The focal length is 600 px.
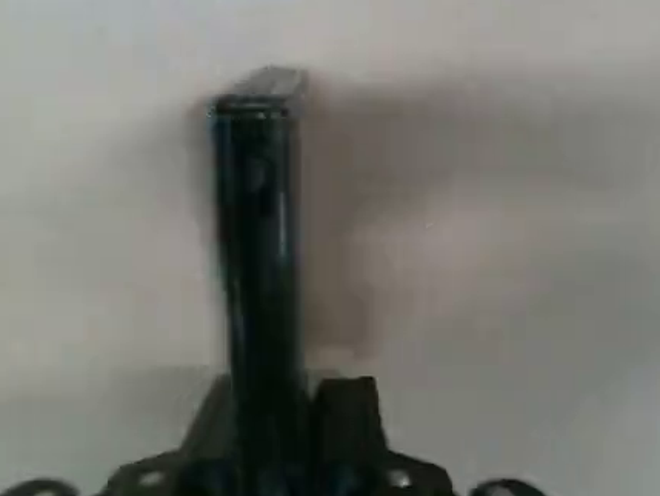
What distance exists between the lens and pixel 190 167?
0.163 meters

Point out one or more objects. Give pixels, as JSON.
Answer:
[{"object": "model phone", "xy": [257, 248]}]

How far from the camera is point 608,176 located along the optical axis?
15.9 cm

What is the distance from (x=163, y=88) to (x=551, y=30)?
0.101 metres

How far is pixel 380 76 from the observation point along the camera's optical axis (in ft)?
0.498

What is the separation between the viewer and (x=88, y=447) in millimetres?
199

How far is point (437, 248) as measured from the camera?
0.554 feet

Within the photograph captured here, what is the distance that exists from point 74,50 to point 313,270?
8.7 centimetres

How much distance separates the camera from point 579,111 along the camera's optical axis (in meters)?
0.153

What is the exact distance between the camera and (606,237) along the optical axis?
16.6 centimetres

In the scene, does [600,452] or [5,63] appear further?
[600,452]

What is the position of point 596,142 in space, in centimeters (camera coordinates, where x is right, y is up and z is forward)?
(7.1, 2.8, 15.6)

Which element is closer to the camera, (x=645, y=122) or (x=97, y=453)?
(x=645, y=122)

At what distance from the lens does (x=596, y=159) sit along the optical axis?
158 millimetres

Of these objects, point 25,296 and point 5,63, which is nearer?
point 5,63

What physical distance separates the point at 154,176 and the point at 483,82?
0.302 feet

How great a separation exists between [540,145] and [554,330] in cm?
5.6

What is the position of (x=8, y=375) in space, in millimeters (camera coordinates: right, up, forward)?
(-102, -40, 190)
